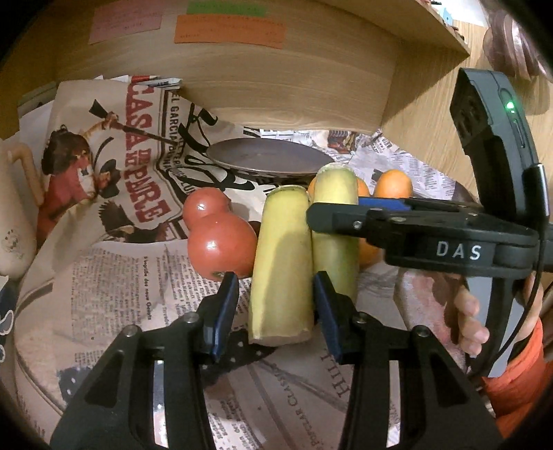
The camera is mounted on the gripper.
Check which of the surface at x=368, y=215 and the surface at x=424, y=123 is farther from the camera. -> the surface at x=424, y=123
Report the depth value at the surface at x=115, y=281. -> approx. 11.6 cm
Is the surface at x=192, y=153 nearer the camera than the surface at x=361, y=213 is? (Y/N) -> N
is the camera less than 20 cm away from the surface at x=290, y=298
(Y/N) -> Y
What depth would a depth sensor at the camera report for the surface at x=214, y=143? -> approx. 34.0 cm
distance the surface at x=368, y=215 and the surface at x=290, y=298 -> approx. 5.8 cm
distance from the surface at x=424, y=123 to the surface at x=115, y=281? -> approx. 59.0 cm
